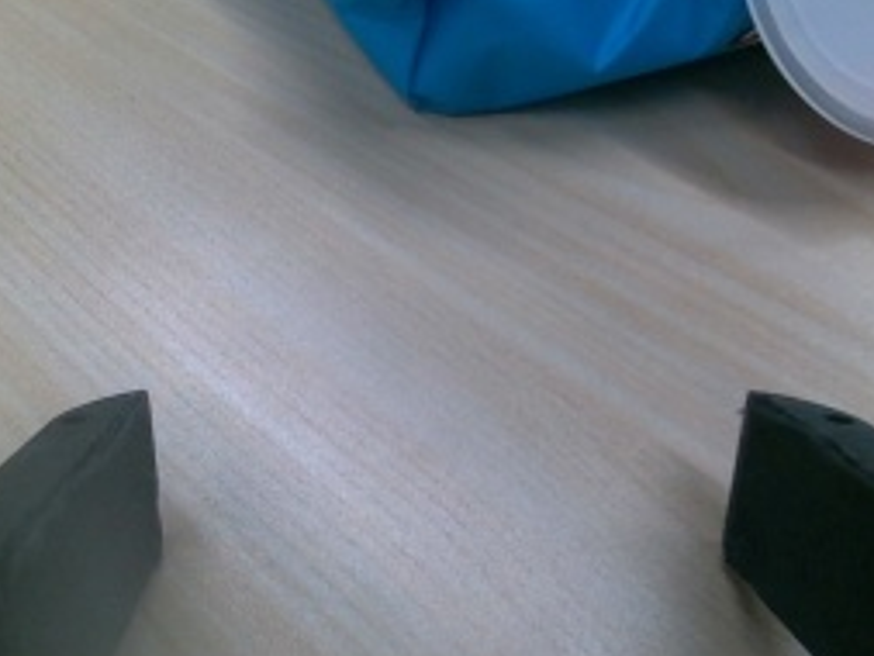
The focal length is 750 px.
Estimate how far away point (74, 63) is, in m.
0.153
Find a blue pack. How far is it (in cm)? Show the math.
Location: (485, 43)
Edge pixels: (364, 44), (727, 44)
Span in pixels = 727 - 364 = 363 px
Physical span ≈ 6.2 cm
Distance = focal length · physical span / span in pixels = 750 · 6.2 / 363 = 12.8 cm
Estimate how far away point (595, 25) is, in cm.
12.1
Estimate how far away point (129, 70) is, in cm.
15.1
